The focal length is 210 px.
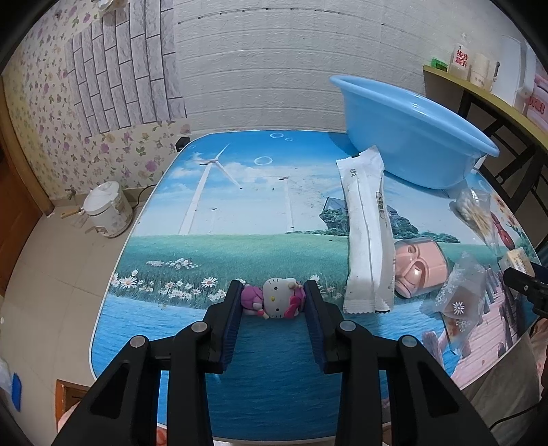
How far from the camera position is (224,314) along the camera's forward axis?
0.287 feet

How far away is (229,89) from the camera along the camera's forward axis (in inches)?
24.27

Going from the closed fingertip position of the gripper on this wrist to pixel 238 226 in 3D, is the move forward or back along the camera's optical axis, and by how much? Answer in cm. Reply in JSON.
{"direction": "forward", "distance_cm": 3.9}

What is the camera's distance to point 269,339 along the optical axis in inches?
4.35

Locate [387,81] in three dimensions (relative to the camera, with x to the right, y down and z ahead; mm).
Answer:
(413, -542, 530)

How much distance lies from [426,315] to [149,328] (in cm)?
19.0

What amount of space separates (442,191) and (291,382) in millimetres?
284

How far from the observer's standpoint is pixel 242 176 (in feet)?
0.714

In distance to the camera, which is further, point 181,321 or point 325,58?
point 325,58

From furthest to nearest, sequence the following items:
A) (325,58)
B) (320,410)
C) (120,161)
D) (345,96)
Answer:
(120,161) > (325,58) > (345,96) > (320,410)

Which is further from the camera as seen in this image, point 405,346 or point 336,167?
point 336,167

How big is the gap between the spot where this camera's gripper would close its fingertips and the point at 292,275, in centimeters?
1.7

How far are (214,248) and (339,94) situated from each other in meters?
0.731

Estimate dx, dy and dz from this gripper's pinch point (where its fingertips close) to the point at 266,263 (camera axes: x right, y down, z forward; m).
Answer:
(-0.004, -0.013, 0.015)

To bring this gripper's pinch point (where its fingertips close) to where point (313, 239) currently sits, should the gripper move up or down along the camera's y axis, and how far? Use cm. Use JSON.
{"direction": "up", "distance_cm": 2.9}

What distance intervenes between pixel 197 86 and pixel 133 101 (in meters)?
0.309

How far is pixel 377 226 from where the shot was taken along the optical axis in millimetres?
141

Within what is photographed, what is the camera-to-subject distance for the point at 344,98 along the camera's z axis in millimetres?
217

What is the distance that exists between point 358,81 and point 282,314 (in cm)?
36.4

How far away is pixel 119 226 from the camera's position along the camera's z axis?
84.5 centimetres

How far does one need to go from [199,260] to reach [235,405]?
4.03 inches

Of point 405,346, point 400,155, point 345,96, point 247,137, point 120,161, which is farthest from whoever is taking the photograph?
point 120,161

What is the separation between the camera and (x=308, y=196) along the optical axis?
0.194 metres

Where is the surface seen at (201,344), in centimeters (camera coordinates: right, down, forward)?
(-2.7, 4.3, 6.9)

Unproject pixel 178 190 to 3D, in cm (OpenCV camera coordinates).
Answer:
(-10.1, -4.5, 20.6)

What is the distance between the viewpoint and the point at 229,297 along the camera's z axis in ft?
0.330

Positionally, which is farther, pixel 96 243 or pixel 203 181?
pixel 96 243
